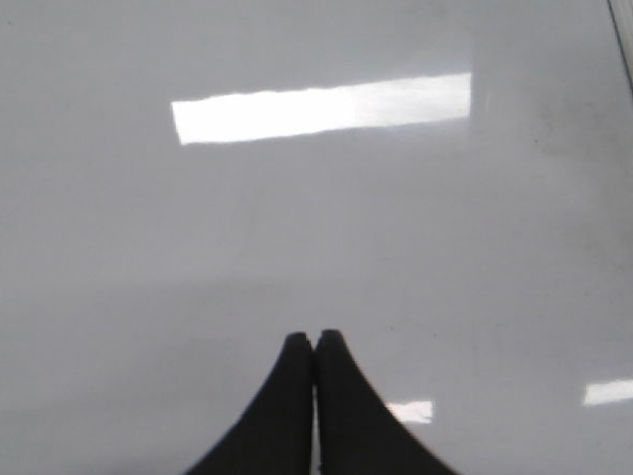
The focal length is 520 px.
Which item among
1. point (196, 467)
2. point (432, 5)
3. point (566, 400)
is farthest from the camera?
point (432, 5)

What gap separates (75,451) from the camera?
17.6cm

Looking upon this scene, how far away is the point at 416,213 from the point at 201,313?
0.086 metres

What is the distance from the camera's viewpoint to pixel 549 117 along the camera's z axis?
0.674 feet

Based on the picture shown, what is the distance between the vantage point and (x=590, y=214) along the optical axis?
0.195 m

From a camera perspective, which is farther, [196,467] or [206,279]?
[206,279]

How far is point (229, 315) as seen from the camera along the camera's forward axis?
0.186m

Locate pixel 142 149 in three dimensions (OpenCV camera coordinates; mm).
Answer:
(-67, -34, 200)

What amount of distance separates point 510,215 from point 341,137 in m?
0.070

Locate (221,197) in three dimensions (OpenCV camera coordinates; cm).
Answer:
(-3.6, -1.5, 19.6)

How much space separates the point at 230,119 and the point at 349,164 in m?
0.050

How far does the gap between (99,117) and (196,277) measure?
2.97 inches

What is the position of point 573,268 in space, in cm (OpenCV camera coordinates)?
(9.3, 1.1, 19.0)

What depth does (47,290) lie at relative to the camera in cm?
18.8

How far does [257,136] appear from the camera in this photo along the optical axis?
0.662 feet

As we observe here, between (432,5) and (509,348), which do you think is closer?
(509,348)

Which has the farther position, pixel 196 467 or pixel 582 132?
pixel 582 132

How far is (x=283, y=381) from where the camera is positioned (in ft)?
0.296

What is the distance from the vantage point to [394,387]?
18.1 centimetres

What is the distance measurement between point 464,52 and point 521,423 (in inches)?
5.60

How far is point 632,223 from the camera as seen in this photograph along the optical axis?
0.196 m

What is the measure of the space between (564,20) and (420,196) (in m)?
0.099

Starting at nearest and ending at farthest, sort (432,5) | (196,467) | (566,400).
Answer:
1. (196,467)
2. (566,400)
3. (432,5)
